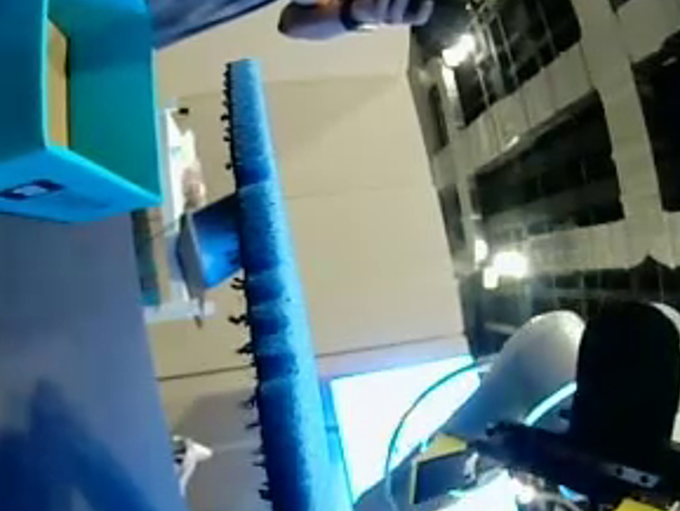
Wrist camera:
Operator: What's the difference between how far the surface at (575, 217) is and how far the surface at (8, 330) is from the camera? (Unit: meters) Just the number.
Robot: 4.13
Operator: Which one is farther, camera-wise: the surface at (627, 213) or the surface at (231, 382)?
Robot: surface at (627, 213)
Operator: Which of these is closer to the viewer: the surface at (412, 368) or the surface at (514, 64)?
Robot: surface at (412, 368)
